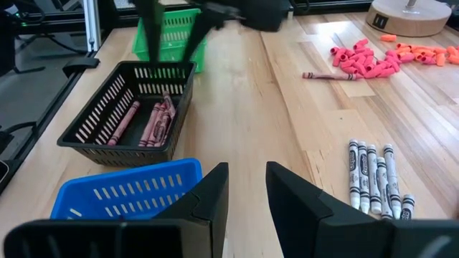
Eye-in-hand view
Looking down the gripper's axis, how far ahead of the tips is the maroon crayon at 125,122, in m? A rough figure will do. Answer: 0.19 m from the fingertips.
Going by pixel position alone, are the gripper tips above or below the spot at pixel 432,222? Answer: In the photo, the gripper tips are above the spot at pixel 432,222.
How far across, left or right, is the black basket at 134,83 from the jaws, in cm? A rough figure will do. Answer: Roughly 15 cm left for the black basket at 134,83.
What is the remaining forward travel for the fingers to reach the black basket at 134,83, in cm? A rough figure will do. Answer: I'd say 24 cm.
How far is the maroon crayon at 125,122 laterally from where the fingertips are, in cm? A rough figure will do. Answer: Maybe 14 cm left.
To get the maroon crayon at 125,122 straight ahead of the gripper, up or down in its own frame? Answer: To aim directly at the maroon crayon at 125,122, the end effector must shift, in its own frame, down.
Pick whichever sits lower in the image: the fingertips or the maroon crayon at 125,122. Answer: In the image, the fingertips appear lower than the maroon crayon at 125,122.
